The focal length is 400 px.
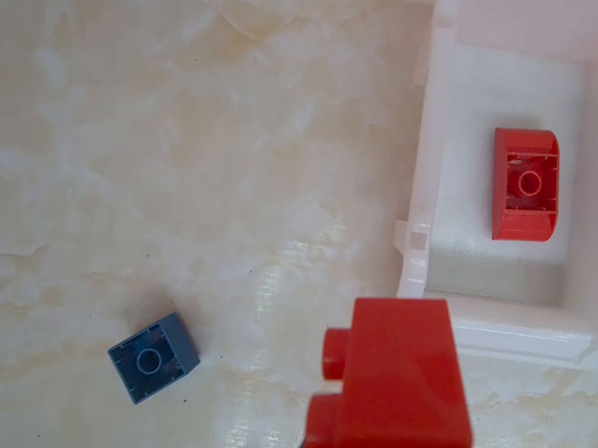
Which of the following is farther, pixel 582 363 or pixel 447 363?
pixel 582 363

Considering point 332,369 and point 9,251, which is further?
point 9,251

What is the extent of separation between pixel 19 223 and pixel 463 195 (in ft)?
0.873

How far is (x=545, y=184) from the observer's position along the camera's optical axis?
20.4 cm

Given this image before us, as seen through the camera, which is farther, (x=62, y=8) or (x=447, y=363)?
(x=62, y=8)

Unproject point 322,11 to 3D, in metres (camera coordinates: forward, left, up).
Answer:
(0.245, -0.016, 0.123)

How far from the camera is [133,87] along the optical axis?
26.5 centimetres

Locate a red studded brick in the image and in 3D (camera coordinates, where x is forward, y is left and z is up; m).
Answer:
[391,414], at (0.060, -0.014, -0.027)

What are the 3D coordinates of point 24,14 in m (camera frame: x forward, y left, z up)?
(0.275, 0.159, 0.119)

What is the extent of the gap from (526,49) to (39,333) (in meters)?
0.332

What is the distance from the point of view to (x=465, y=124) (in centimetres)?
23.0

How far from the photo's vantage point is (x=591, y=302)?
19.2 centimetres

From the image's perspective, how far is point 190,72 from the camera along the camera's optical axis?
25.9 cm

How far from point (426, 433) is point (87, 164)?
26.3 centimetres

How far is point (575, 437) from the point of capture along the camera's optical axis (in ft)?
0.737

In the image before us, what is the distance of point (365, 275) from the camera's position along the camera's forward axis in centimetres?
24.4

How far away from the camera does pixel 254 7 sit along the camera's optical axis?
252 millimetres

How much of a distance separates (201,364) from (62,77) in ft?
0.596
